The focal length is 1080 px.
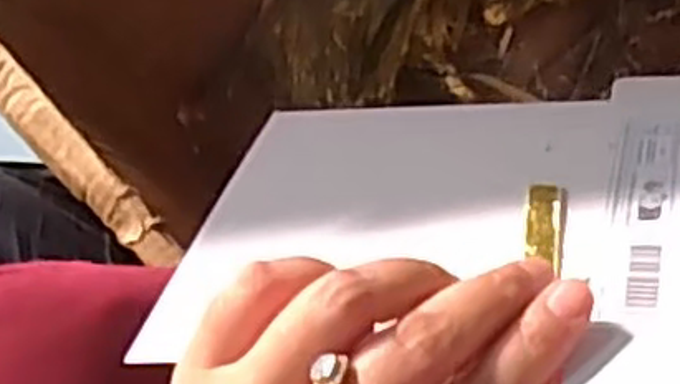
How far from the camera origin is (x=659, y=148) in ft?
1.083

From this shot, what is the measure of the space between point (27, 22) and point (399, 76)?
1.208 ft

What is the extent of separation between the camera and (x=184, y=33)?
3.315ft

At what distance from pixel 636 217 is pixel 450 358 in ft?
0.281

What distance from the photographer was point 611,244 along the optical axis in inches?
11.68

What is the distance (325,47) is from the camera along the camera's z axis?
1008 millimetres

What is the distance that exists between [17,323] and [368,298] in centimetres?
26.3

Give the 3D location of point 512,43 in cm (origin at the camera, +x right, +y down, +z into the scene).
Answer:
(16.0, -13.7, 99.0)

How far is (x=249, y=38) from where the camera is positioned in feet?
3.333

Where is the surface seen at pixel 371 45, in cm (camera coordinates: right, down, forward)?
(3.0, -13.5, 99.8)

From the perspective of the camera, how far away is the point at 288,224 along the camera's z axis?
1.138 ft

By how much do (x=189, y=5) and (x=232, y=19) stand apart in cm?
4.0

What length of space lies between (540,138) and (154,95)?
2.320ft

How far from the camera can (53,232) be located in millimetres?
538

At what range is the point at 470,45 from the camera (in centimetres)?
99.2

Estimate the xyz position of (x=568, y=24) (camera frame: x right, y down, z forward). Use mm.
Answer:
(211, -155, 980)

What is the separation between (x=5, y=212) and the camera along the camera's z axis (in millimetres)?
522

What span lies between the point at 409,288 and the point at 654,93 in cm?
14.6
